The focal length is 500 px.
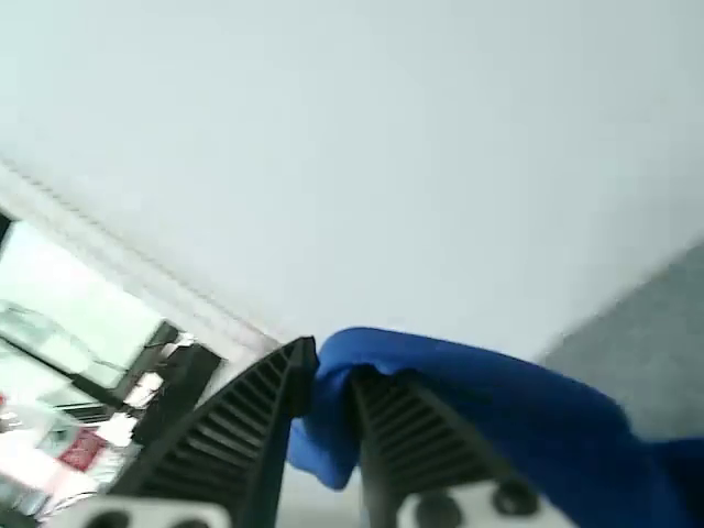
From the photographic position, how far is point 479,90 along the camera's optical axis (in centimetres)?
46.7

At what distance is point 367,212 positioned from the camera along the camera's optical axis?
1.775ft

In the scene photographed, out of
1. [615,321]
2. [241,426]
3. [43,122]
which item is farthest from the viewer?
[43,122]

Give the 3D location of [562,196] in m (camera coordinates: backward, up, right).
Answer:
(-0.509, 0.070, 0.217)

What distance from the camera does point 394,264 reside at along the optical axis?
0.568m

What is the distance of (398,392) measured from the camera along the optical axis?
0.360 ft

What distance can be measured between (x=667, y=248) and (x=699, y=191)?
0.063 metres

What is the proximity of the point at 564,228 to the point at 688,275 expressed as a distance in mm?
120

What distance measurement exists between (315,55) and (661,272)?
0.410 metres

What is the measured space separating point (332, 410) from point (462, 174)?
420 millimetres

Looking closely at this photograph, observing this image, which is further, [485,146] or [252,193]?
[252,193]

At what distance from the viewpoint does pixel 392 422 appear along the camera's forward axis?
100 millimetres

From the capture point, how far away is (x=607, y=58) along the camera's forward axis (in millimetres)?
439

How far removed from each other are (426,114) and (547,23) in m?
0.126

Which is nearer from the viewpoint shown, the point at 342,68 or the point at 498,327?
the point at 342,68

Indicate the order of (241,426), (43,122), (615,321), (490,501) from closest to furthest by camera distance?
(490,501) < (241,426) < (615,321) < (43,122)

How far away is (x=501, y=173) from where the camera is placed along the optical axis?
0.501 meters

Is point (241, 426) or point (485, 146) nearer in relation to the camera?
point (241, 426)

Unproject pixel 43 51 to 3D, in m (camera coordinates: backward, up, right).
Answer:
(-0.536, 0.231, -0.331)

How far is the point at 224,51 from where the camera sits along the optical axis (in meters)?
0.495

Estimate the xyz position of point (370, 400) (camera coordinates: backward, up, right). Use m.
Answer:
(-0.109, -0.030, 0.004)

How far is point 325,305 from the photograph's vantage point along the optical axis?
606mm

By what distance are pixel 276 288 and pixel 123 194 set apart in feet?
0.704
